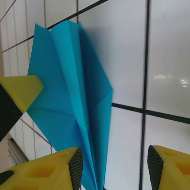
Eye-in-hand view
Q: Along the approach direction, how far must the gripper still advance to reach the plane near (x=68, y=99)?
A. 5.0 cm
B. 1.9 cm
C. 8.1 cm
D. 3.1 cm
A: C.
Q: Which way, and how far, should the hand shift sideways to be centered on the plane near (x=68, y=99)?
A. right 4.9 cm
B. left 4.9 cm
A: B.
